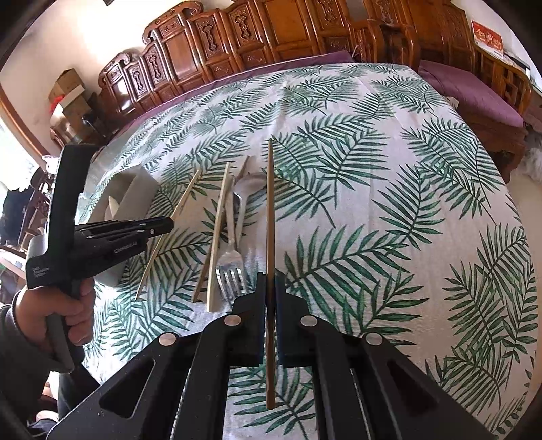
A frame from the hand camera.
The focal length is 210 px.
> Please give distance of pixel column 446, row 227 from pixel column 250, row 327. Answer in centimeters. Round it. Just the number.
21
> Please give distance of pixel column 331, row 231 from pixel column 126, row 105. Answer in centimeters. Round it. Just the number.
197
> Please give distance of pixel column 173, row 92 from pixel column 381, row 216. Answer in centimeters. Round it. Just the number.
157
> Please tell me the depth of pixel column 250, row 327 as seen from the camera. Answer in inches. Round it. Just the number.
3
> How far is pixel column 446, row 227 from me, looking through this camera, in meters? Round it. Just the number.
0.15
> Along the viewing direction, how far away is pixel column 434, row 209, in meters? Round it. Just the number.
0.17
